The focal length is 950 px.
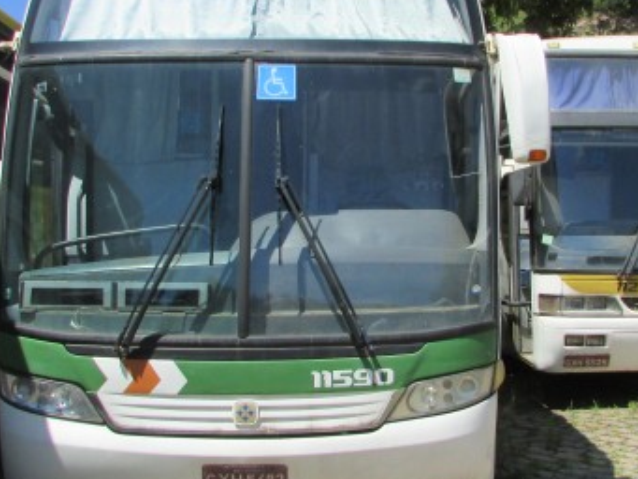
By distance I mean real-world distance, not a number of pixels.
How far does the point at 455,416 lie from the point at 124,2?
2608mm

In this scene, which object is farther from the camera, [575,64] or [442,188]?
[575,64]

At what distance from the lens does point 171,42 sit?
15.2 ft

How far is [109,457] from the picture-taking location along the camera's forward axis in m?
4.25

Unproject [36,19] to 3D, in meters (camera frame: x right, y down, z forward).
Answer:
(-1.42, -1.11, 4.79)

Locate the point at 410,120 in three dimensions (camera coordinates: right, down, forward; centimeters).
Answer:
(45, -58, 465)

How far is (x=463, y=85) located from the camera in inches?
185

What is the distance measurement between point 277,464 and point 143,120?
5.68ft

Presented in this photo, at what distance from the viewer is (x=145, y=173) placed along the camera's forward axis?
4571mm

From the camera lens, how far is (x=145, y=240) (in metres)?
4.48

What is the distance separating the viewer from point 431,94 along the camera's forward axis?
4675mm

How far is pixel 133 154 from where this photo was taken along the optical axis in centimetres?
459

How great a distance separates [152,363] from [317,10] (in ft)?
6.33

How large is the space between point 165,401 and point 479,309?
152cm

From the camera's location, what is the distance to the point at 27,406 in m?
4.41

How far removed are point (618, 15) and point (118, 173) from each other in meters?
64.9

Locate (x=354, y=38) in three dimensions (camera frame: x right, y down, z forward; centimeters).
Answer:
(17, -99, 465)

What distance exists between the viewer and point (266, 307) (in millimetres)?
4307

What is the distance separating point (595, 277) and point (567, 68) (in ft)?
5.97

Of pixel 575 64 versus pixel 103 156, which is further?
pixel 575 64

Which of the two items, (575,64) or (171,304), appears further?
(575,64)
